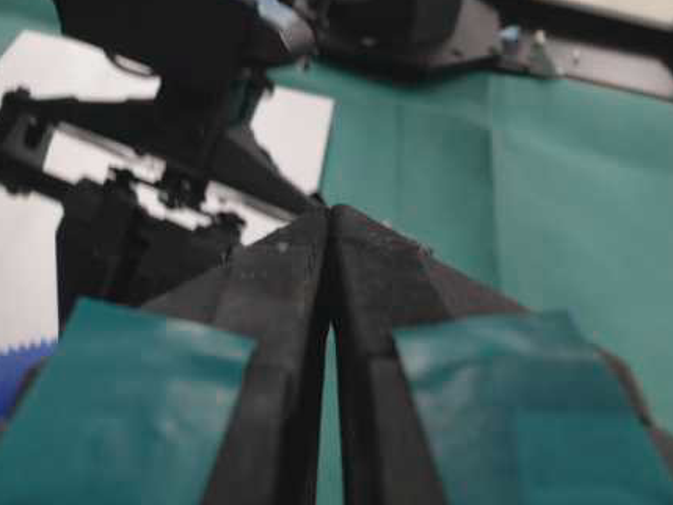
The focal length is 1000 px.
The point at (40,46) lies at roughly 65.6 cm from the camera.
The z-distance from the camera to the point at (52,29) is 68.1 cm.
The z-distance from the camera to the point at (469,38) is 77.2 cm.
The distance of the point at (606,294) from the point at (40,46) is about 39.5 cm.
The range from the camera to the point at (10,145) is 35.3 cm.
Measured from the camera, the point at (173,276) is 34.0 cm away.
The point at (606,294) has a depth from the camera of 57.5 cm.
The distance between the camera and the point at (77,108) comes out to 34.9 cm.
